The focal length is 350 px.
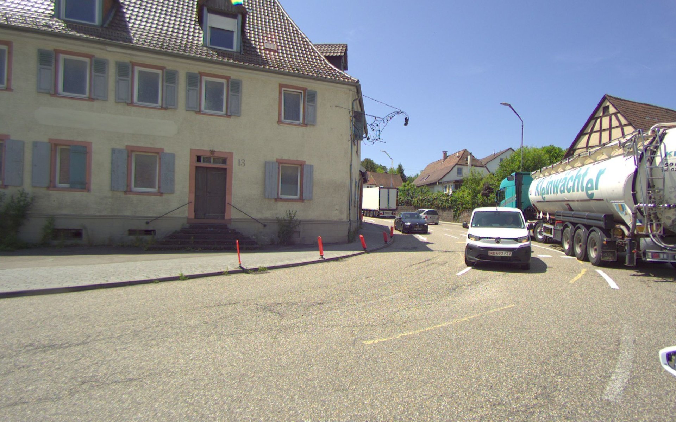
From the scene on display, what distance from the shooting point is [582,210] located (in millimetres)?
11776

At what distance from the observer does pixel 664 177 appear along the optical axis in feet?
27.1

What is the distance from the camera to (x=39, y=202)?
39.5ft

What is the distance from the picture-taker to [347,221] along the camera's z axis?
54.4ft

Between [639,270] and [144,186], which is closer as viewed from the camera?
[639,270]

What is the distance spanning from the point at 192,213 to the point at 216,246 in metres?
2.26

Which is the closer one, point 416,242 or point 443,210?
point 416,242

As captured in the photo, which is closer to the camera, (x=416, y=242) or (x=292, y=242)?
(x=292, y=242)

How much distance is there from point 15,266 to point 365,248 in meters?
10.4

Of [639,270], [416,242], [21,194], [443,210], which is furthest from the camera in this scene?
[443,210]

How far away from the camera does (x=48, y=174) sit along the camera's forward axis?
12.1 meters

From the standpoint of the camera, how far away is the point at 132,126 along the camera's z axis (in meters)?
12.9

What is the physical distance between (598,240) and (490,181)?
22.7 m

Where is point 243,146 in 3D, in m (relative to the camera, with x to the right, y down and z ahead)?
(-4.01, -2.65, 14.28)

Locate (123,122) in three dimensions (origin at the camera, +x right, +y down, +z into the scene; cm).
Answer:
(-806, -327, 1286)

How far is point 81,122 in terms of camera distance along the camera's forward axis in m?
12.4

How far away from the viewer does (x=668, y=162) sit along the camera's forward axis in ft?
26.9

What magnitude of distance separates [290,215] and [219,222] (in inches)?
114

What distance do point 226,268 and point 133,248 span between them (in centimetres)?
499

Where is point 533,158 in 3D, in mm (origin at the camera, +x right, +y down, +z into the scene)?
(15721, -4280, 28199)

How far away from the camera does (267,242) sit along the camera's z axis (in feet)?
47.6

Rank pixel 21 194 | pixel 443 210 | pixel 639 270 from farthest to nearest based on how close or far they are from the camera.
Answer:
pixel 443 210 → pixel 21 194 → pixel 639 270

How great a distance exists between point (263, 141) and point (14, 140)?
834 cm
